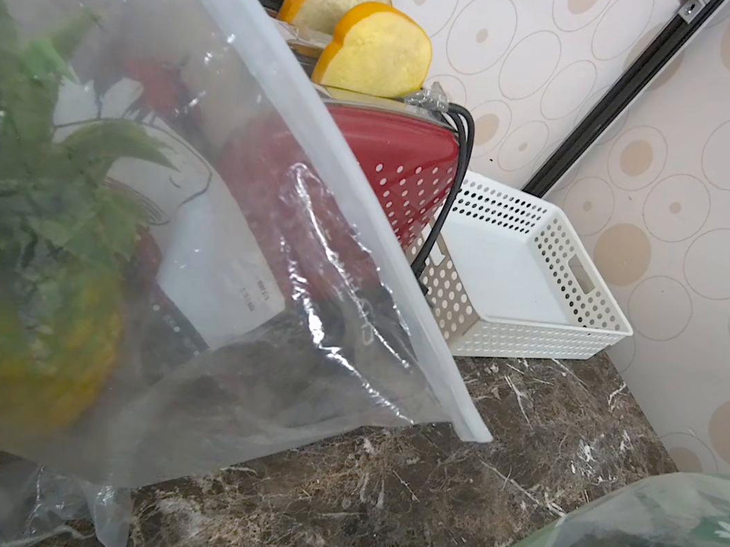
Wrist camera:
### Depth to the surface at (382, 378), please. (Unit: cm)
It's 15.2 centimetres away.

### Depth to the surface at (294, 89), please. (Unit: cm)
It's 14.8 centimetres away.

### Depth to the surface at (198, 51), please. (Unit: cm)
It's 15.6 centimetres away.

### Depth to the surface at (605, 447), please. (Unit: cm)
It's 56.6 centimetres away.

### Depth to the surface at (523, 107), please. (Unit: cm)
It's 76.1 centimetres away.

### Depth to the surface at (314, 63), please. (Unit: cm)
It's 35.8 centimetres away.

